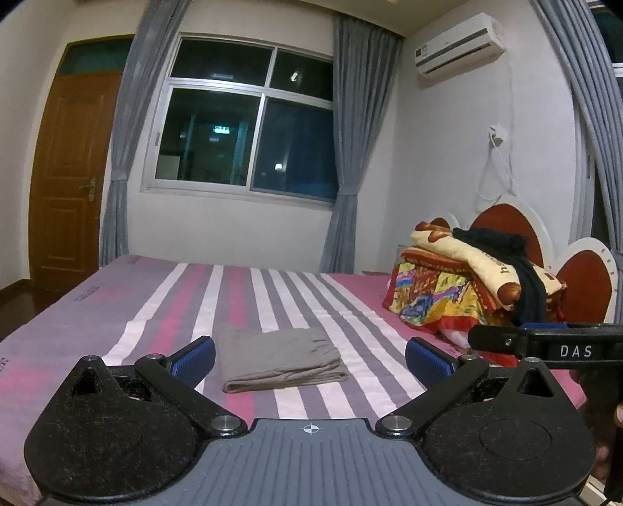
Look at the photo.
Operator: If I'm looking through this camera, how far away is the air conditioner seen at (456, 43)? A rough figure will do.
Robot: 129 centimeters
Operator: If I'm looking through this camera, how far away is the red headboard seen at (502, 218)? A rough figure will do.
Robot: 118 centimeters
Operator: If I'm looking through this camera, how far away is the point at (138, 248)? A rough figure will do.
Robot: 182 centimeters
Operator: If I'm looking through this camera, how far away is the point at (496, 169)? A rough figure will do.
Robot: 129 centimeters
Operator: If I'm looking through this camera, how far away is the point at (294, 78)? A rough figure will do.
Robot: 202 centimeters
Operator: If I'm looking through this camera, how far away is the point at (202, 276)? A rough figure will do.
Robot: 130 centimeters
